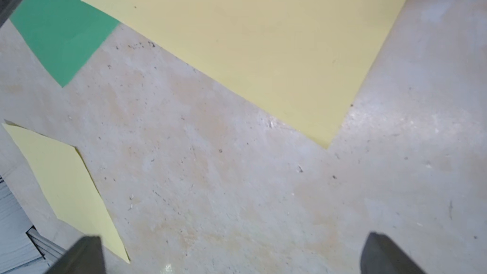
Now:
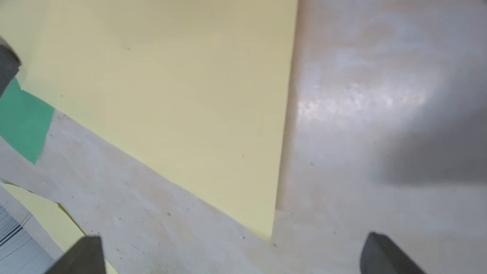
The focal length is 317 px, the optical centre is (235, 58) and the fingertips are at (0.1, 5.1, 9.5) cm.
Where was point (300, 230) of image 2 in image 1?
[370, 160]
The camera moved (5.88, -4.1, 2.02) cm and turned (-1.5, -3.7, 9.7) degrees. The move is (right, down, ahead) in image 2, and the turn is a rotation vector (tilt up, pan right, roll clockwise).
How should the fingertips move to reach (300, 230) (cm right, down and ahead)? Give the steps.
Match in image 1: (370, 160)
Lens distortion: small
Without the rotation = (370, 160) rotated by (1.5, 3.7, -9.7) degrees = (409, 128)
Disparity in x = 409 - 300 = 109 px
Pixels from centre = 409 - 235 = 174 px
Depth = (focal length * move right - pixels from centre * move ahead) / disparity = (317 * 5.88 - 174 * 2.02) / 109 = (1863.96 - 351.48) / 109 = 1512.48 / 109 = 13.9 cm
Right of the camera: about 2.9 cm
Down from the camera: about 7.0 cm
From the fingertips = (right, down, depth) - fingertips = (2.9, 7.0, 13.9) - (0.1, 5.1, 9.5) = (2.8, 1.9, 4.4) cm
Is that point where the fingertips would close? no
